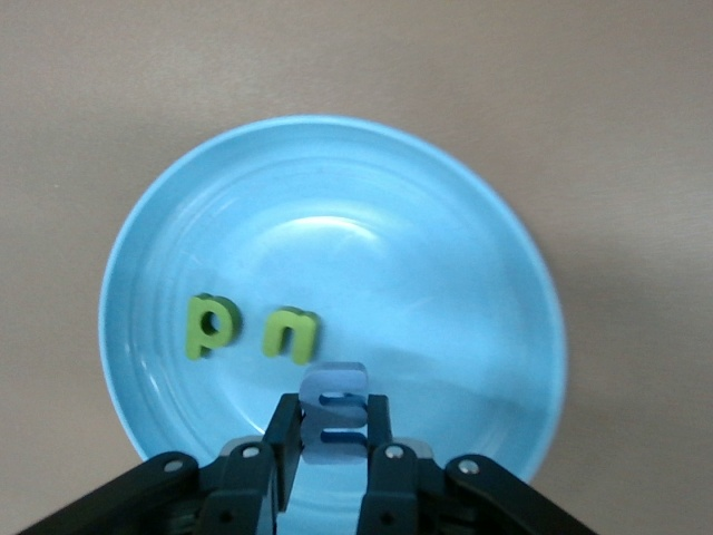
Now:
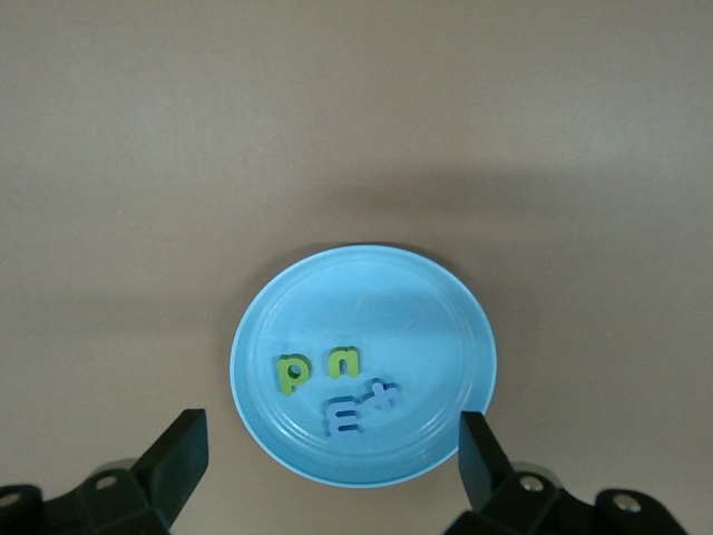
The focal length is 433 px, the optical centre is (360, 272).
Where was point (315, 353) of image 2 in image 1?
[254, 306]
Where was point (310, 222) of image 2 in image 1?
[303, 84]
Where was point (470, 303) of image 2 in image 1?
[538, 292]
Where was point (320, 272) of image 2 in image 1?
[293, 168]
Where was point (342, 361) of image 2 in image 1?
[288, 331]
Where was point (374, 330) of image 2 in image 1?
[357, 297]
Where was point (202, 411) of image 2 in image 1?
on the gripper
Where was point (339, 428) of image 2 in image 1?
hidden
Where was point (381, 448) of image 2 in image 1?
[314, 497]
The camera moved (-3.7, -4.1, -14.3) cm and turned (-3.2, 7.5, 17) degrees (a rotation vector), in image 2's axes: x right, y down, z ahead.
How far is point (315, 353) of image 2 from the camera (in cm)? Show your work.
In image 1: (254, 306)
Lens distortion: small
With the camera's turn undone = (254, 306) rotated by (3.2, -7.5, -17) degrees = (205, 322)
Parallax in x = 205 - 315 = -110 px
Pixels from centre = 205 - 360 = -155 px
Depth = (focal length * move right - pixels from centre * move ahead) / parallax = (433 * (-3.7) - (-155) * (-14.3)) / (-110) = (-1602.1 - 2216.5) / (-110) = -3818.6 / (-110) = 34.7 cm
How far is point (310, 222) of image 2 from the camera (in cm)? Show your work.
In image 1: (303, 84)
Lens distortion: small
With the camera's turn undone = (303, 84) rotated by (3.2, -7.5, -17) degrees = (182, 83)
Parallax in y = 83 - 222 = -139 px
Pixels from centre = 83 - 272 = -189 px
Depth = (focal length * move down - pixels from centre * move ahead) / parallax = (433 * (-4.1) - (-189) * (-14.3)) / (-139) = (-1775.3 - 2702.7) / (-139) = -4478 / (-139) = 32.2 cm
